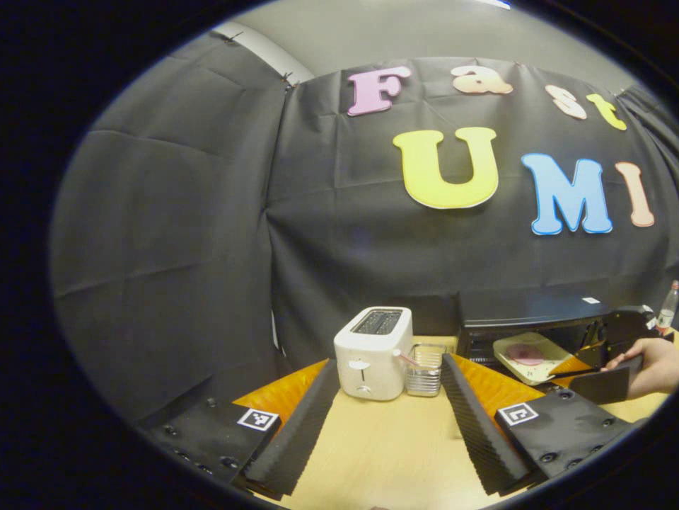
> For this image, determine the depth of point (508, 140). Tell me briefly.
From where the picture was taken, point (508, 140) is about 52.5 centimeters away.
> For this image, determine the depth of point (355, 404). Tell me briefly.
From where the picture was taken, point (355, 404) is about 37.5 centimeters away.
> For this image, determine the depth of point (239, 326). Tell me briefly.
From where the picture was taken, point (239, 326) is about 61.8 centimeters away.
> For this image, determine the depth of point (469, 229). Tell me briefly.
From where the picture was taken, point (469, 229) is about 59.4 centimeters away.
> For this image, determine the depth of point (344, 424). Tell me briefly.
From where the picture was taken, point (344, 424) is about 31.5 centimeters away.
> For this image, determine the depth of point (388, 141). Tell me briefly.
From where the picture was taken, point (388, 141) is about 71.2 centimeters away.
